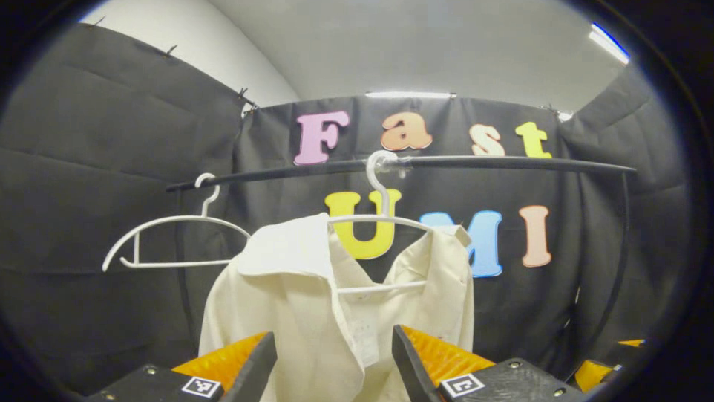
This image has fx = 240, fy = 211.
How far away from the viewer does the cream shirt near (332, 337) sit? Approximately 18.2 cm
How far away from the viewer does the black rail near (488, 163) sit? Approximately 27.1 cm
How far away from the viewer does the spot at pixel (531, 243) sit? Approximately 69.6 cm
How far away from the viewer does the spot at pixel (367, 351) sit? Approximately 29.5 cm
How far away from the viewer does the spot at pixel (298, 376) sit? Approximately 19.3 cm
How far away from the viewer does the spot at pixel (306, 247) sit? Approximately 19.4 cm
